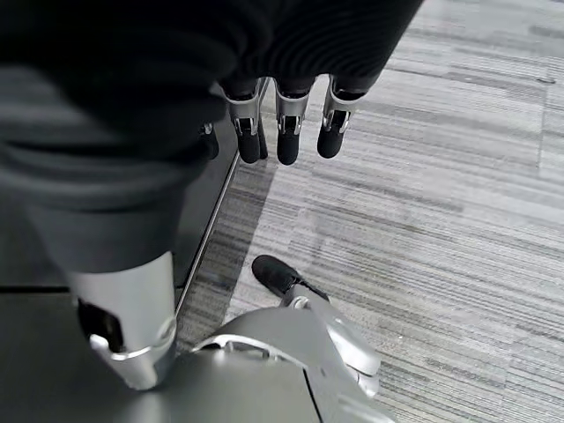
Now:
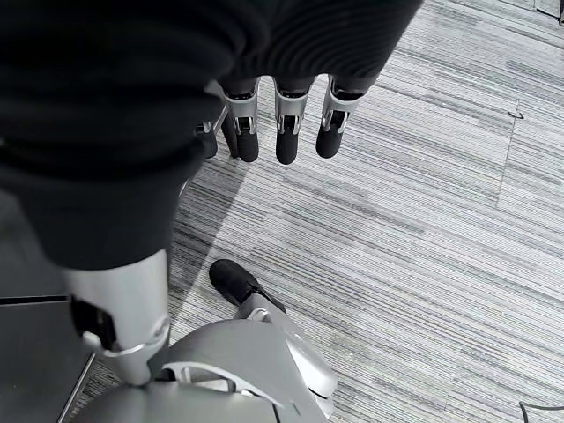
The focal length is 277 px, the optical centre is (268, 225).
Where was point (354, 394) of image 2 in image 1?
[408, 376]
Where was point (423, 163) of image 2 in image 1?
[454, 140]
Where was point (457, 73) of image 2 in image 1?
[478, 46]
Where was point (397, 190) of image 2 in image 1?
[430, 171]
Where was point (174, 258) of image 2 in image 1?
[218, 258]
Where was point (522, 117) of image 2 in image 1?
[553, 82]
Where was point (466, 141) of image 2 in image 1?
[497, 113]
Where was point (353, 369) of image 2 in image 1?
[404, 352]
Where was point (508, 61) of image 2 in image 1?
[531, 27]
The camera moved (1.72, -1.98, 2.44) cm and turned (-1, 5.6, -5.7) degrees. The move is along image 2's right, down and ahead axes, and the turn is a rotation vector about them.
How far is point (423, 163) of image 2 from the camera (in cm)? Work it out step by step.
Match in image 1: (454, 140)
Lens distortion: small
With the camera's turn undone = (454, 140) rotated by (1, -5.6, 5.7) degrees = (425, 156)
Shift in y = 156 - 163 = -7 px, too small to triangulate
Estimated depth ≈ 60.9 cm
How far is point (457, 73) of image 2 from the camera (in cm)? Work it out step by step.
Match in image 1: (478, 46)
Lens distortion: small
With the camera's turn undone = (478, 46) rotated by (1, -5.6, 5.7) degrees = (456, 71)
Shift in y = 71 - 73 = -2 px, too small to triangulate
Estimated depth ≈ 66.2 cm
